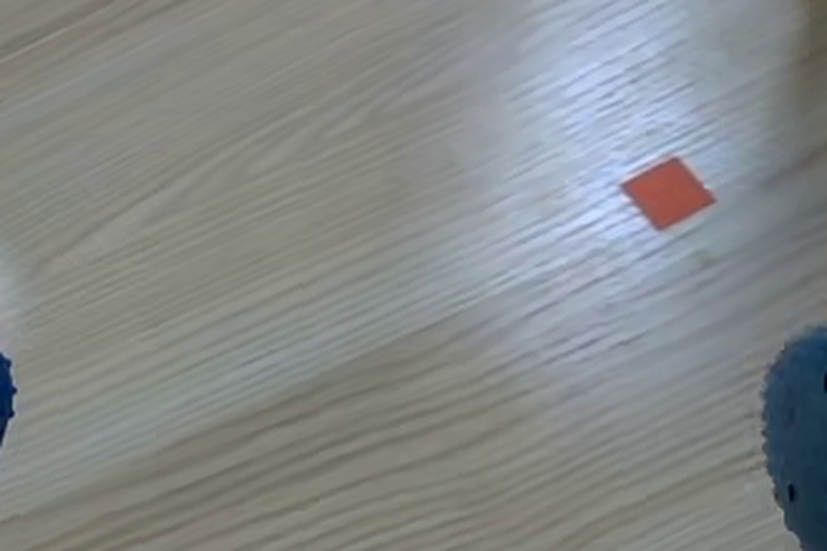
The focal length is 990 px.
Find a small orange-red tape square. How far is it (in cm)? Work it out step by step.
Pixel: (667, 189)
Edge pixels: (642, 209), (695, 176)
Span in the image = √((695 − 642)² + (209 − 176)²) = 62 px
Actual span ≈ 1.9 cm
Distance = focal length × actual span / span in the image = 990 × 1.9 / 62 = 30.3 cm
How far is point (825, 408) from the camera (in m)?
0.10
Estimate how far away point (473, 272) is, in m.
0.31
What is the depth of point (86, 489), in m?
0.31
